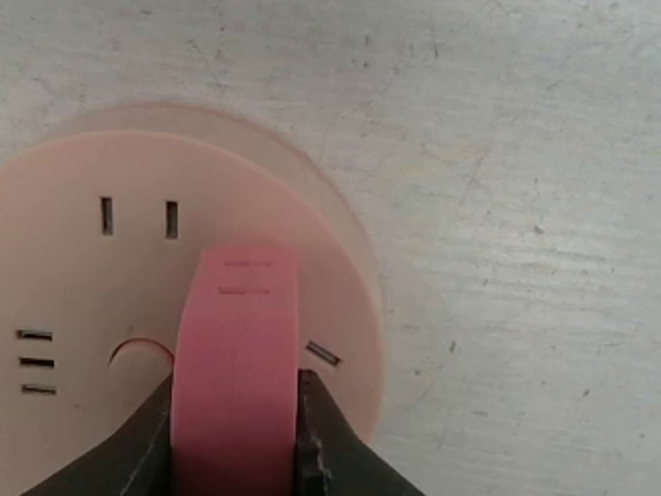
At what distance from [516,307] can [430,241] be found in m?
0.026

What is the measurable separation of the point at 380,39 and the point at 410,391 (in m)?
0.083

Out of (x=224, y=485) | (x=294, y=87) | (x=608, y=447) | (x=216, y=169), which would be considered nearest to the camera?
(x=224, y=485)

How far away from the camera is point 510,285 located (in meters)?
0.184

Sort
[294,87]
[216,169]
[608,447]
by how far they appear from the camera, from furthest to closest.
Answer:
[608,447] → [294,87] → [216,169]

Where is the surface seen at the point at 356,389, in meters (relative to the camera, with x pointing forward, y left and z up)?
(0.162, -0.005, -0.029)

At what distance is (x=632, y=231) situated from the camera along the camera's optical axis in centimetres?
18.0

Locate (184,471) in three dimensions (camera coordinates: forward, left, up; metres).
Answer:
(0.103, 0.020, -0.030)

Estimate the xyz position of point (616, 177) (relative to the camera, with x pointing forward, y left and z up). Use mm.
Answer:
(176, -62, 15)

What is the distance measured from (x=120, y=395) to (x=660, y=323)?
0.407 ft

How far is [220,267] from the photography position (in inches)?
5.25

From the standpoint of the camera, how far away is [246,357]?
0.108 metres

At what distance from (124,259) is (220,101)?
0.043 m

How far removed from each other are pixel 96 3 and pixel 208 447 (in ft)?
0.343

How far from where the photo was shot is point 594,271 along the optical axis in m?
0.182

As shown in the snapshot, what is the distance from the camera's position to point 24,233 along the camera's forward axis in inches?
5.88

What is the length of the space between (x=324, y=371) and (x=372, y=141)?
0.168ft

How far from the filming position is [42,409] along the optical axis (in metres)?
0.162

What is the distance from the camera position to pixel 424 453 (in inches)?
7.81

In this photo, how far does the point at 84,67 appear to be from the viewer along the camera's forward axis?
16.9cm

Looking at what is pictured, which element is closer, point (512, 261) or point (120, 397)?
point (120, 397)

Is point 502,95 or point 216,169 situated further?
point 502,95

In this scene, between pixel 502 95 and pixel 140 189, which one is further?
pixel 502 95
